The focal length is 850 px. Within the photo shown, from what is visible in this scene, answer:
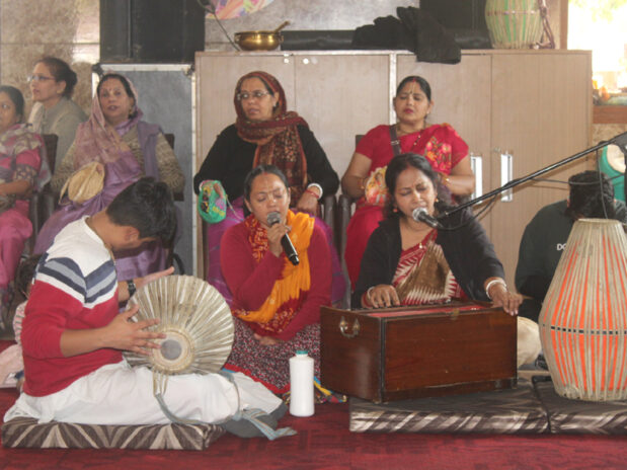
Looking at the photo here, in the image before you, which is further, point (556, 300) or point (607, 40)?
point (607, 40)

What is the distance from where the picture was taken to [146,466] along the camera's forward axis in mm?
2512

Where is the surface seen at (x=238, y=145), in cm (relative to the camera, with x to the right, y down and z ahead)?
(-43, -51, 482)

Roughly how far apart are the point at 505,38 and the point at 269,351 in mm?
2900

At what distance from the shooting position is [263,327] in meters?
3.58

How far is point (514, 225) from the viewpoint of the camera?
5.33 meters

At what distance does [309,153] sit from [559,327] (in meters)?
2.13

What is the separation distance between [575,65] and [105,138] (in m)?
2.91

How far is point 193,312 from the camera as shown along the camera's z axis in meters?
2.76

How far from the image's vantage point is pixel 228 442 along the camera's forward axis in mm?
2750

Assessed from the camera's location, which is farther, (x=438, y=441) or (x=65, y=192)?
(x=65, y=192)

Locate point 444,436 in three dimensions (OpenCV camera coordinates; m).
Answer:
(0.43, 0.66, 2.79)

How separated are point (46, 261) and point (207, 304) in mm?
527

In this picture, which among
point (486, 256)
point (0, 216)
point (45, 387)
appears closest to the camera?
point (45, 387)

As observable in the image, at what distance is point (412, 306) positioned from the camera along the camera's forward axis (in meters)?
3.17

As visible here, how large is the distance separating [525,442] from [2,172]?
3532 millimetres

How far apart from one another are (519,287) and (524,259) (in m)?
0.14

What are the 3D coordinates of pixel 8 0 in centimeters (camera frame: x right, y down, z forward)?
(-219, -169, 612)

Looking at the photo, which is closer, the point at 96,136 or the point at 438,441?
the point at 438,441

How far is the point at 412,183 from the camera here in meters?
3.42

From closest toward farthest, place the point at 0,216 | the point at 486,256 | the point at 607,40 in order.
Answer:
1. the point at 486,256
2. the point at 0,216
3. the point at 607,40

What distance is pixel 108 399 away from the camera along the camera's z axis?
2.67 meters

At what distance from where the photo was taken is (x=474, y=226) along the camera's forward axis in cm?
342
